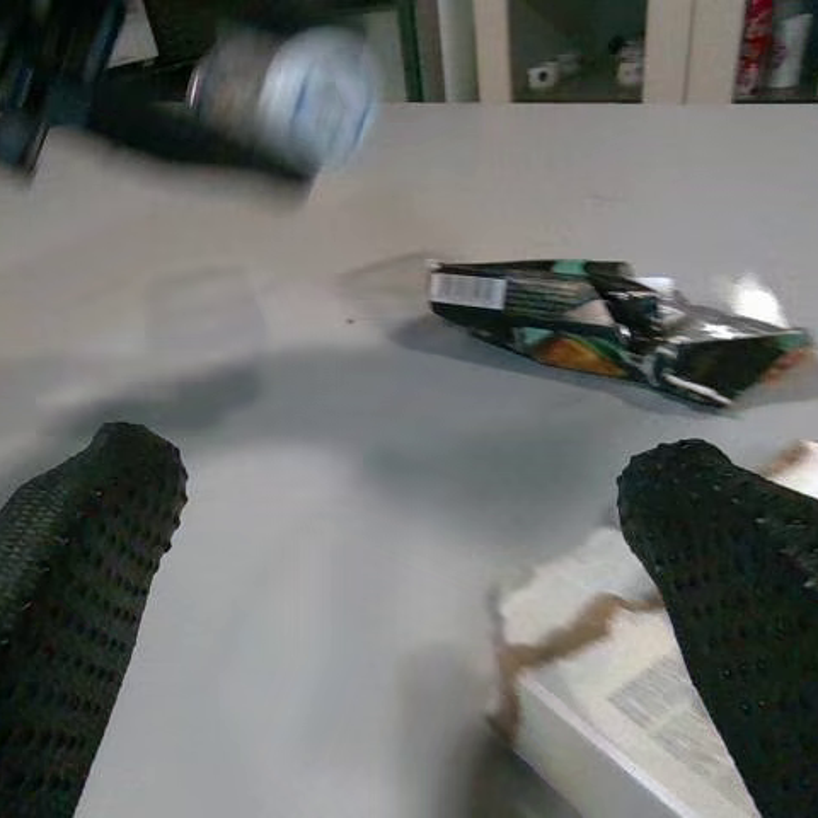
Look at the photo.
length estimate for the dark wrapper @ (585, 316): 12.4 centimeters
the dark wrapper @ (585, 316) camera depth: 23.1 centimeters
